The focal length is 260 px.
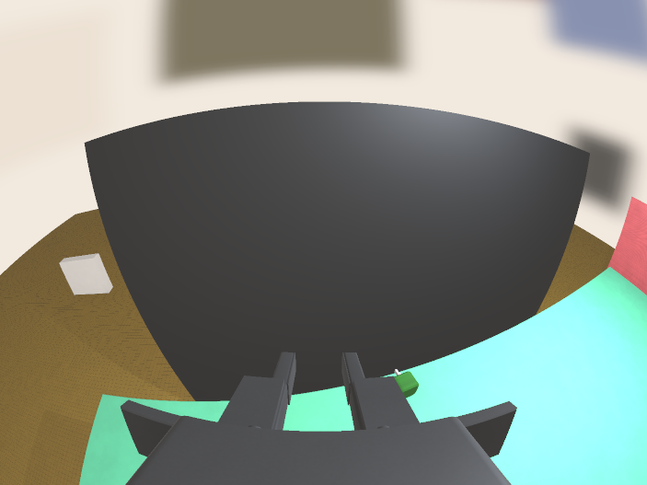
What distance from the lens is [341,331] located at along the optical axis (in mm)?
827

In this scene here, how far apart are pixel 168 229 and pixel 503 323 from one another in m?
1.565

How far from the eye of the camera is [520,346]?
1.546 feet

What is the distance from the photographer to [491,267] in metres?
0.871

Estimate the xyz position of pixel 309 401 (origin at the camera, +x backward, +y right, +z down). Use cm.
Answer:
(-41.5, -2.5, 29.6)

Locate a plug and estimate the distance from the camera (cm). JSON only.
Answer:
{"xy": [407, 383], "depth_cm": 40.0}

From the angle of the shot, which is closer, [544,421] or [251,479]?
[251,479]

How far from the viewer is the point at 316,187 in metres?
0.587

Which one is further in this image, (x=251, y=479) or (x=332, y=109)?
(x=332, y=109)

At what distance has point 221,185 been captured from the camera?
536mm

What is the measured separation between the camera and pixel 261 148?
520 millimetres

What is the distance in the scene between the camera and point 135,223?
520mm

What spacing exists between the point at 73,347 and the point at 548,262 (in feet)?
9.650

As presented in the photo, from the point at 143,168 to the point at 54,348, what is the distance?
178.0 cm

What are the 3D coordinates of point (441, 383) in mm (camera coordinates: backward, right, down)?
(-429, 239, 284)

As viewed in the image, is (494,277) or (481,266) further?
(494,277)

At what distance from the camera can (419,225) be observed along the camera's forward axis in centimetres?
69.8

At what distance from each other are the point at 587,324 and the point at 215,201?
1129mm
